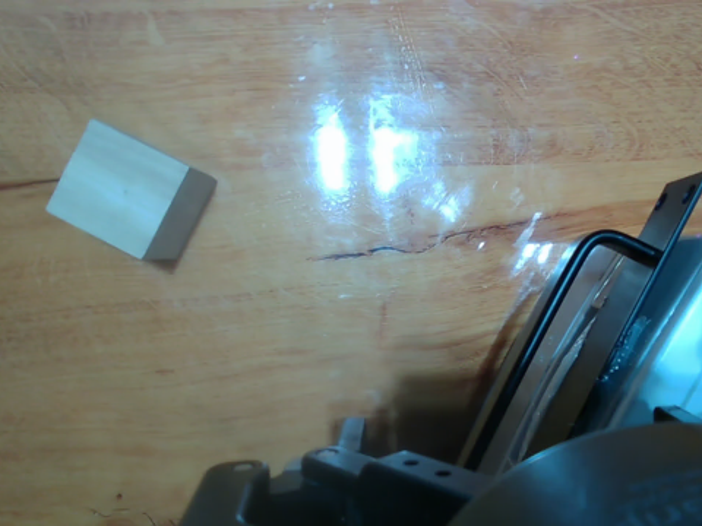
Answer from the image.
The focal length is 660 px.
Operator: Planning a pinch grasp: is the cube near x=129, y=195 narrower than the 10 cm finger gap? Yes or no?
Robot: Yes
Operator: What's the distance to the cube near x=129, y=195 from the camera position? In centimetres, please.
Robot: Approximately 36.7 cm.
